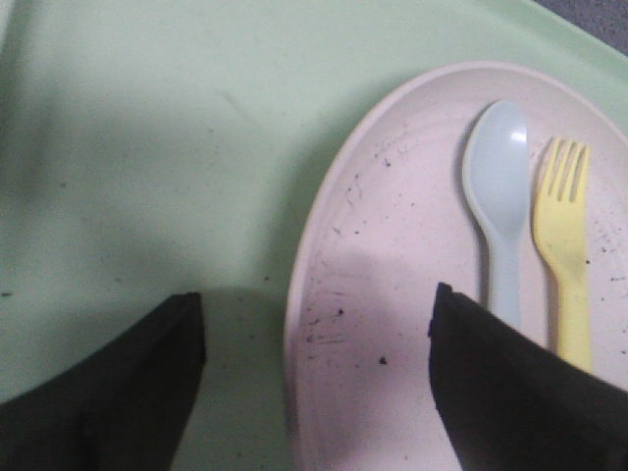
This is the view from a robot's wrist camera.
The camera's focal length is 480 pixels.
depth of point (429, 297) Roughly 17.1 cm.
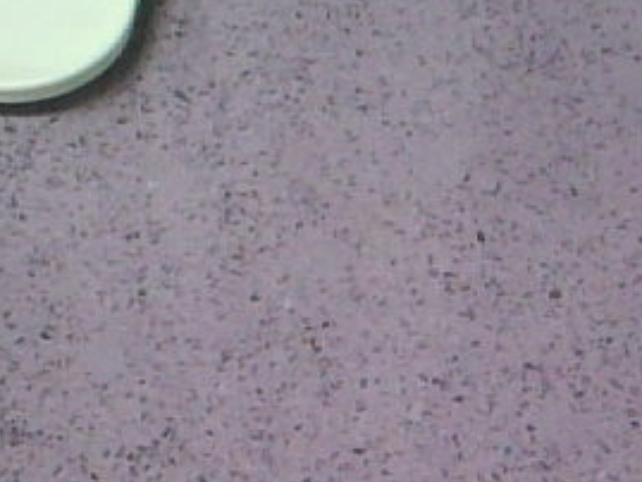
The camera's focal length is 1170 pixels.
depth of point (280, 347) Roughly 30.9 cm.
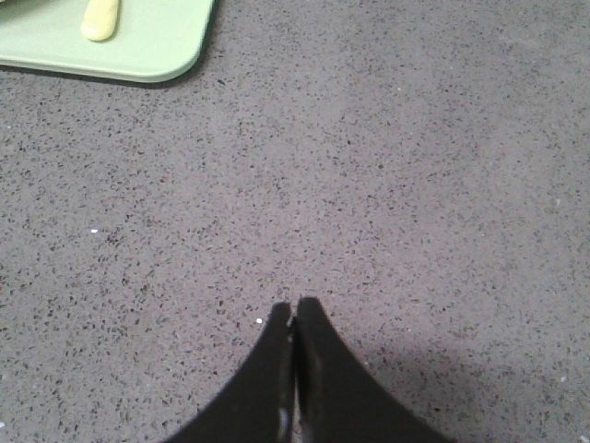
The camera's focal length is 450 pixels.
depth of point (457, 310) Roughly 24.7 cm.
